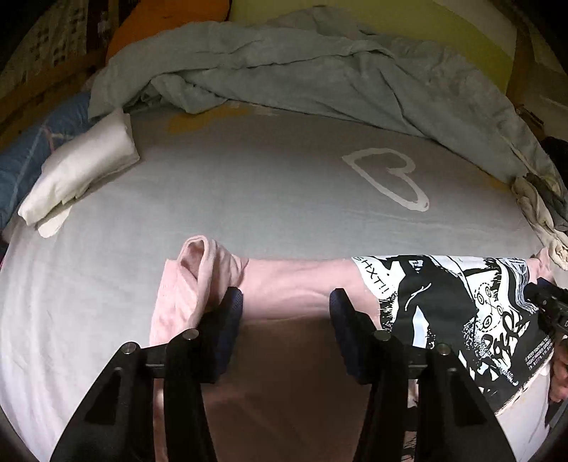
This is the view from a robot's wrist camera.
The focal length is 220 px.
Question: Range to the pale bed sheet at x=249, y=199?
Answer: 17.4 centimeters

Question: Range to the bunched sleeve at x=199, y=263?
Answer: 11.5 centimeters

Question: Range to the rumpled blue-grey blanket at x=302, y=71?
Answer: 33.8 centimeters

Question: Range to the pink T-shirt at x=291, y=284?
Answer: 12.2 centimeters

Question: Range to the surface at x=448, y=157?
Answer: 29.9 centimeters

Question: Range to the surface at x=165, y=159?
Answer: 20.9 centimeters

